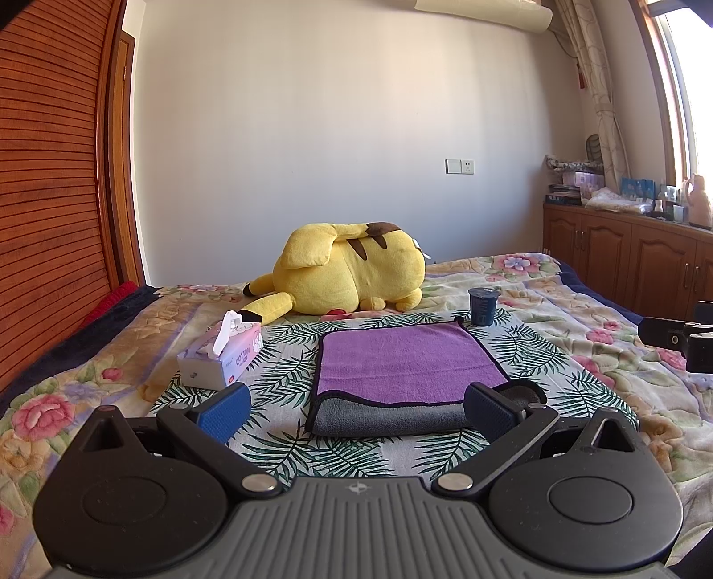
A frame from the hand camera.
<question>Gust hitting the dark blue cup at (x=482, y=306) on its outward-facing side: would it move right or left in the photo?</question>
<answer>left</answer>
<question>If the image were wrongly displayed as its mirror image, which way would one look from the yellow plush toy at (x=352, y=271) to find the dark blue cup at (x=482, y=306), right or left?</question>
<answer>left</answer>
